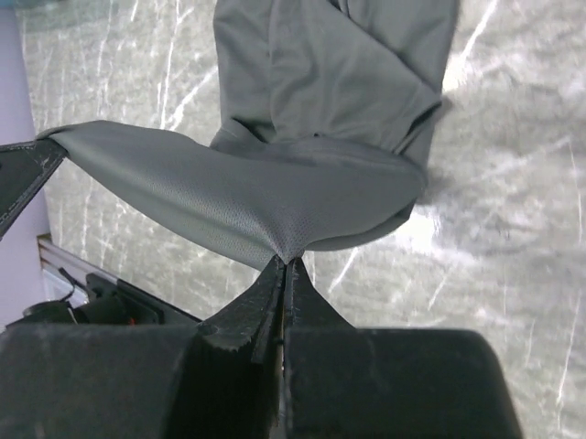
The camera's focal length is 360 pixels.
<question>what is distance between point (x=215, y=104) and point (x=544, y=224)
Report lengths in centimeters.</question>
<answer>31.4</answer>
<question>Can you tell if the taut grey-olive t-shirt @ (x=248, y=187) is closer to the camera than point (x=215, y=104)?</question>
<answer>Yep.</answer>
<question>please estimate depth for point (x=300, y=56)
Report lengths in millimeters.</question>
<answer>309</answer>
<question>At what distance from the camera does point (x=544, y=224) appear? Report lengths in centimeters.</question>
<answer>23.9</answer>
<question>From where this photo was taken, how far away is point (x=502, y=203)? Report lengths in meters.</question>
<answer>0.250</answer>
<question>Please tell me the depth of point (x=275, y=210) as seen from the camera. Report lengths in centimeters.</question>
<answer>15.3</answer>
